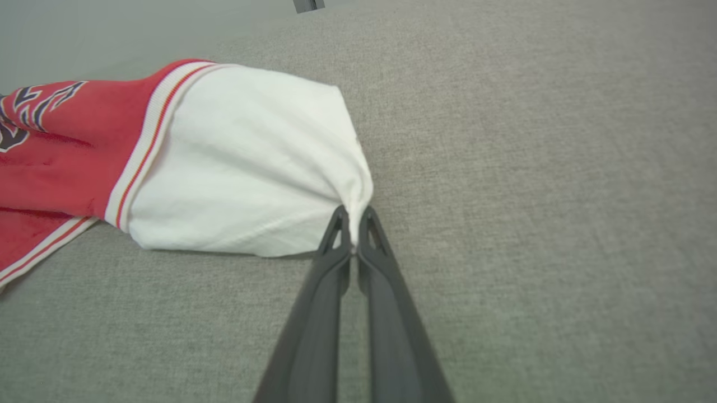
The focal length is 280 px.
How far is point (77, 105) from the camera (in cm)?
15.0
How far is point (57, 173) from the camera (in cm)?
15.6
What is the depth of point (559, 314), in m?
0.091
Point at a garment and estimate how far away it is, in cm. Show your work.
Position in the image: (177, 153)
Opposite edges: (167, 66), (187, 249)
Size in pixels = √((187 - 167)² + (249 - 66)²) = 184 px
True size ≈ 9.2 cm
Distance = focal length · true size / size in pixels = 280 · 9.2 / 184 = 14.0 cm
